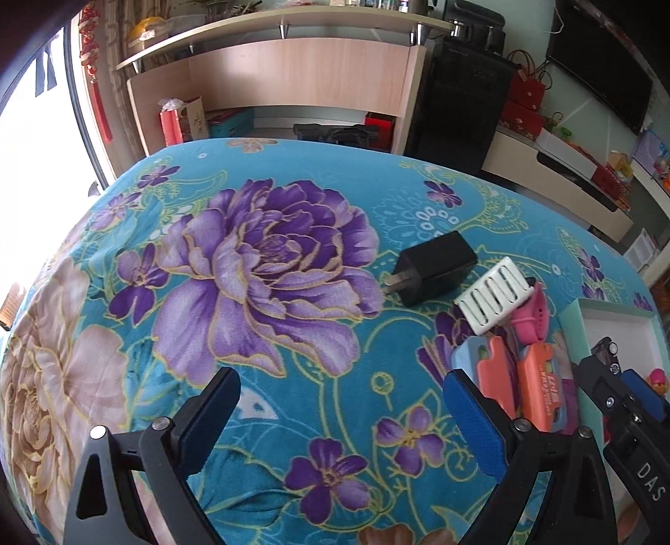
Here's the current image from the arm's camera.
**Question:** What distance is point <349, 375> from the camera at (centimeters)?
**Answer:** 14.6 centimeters

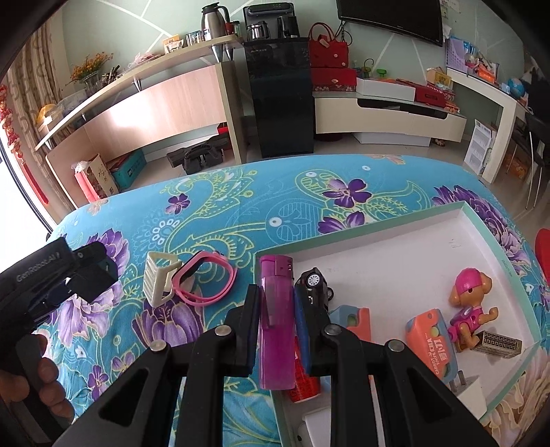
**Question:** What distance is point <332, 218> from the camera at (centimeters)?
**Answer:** 24.4 centimeters

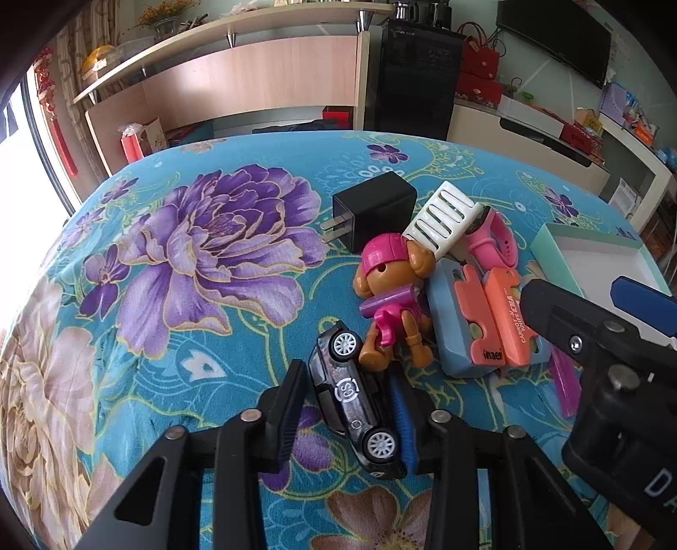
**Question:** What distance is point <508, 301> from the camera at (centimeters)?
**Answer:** 13.6 centimeters

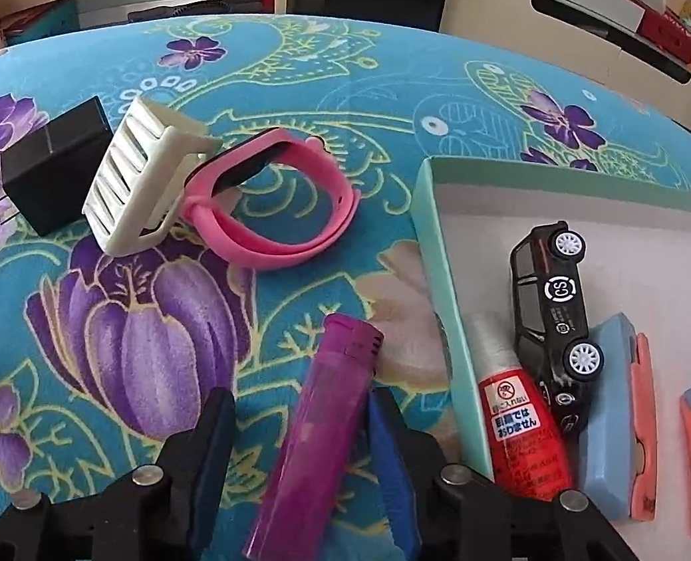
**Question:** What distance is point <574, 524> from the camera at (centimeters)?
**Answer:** 6.1 centimeters

